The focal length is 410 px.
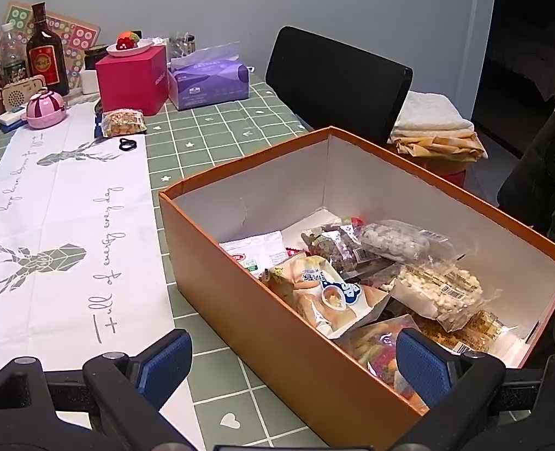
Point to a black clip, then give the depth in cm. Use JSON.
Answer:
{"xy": [125, 143], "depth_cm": 63.9}

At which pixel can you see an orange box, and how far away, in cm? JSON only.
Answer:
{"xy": [235, 288], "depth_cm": 27.7}

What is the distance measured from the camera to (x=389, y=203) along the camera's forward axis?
0.414 metres

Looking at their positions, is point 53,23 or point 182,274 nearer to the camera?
point 182,274

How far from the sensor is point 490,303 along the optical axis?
0.346 meters

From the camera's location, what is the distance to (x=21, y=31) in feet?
2.565

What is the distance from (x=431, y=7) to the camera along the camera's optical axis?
1.097 meters

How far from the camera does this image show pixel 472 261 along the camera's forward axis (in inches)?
13.91

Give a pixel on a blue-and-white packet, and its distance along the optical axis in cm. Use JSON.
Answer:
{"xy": [329, 295], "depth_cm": 29.5}

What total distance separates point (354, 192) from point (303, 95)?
454mm

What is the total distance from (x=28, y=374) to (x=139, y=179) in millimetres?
509

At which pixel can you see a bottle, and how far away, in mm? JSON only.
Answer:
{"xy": [46, 51], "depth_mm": 807}

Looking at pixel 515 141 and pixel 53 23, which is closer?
pixel 53 23

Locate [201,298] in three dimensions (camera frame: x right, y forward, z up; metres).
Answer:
(-0.066, 0.347, -0.063)

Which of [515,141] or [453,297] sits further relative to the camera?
[515,141]

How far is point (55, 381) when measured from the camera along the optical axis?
88mm

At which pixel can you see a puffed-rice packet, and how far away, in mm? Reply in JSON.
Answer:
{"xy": [444, 288], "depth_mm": 321}

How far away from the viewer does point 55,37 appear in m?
0.812

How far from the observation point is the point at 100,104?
76.3 centimetres

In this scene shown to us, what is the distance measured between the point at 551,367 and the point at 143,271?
0.397 metres

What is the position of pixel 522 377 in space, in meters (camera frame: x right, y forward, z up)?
(0.063, 0.086, -0.039)

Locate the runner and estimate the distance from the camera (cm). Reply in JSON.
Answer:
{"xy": [34, 256], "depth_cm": 43.0}

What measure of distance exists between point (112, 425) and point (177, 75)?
0.759 meters
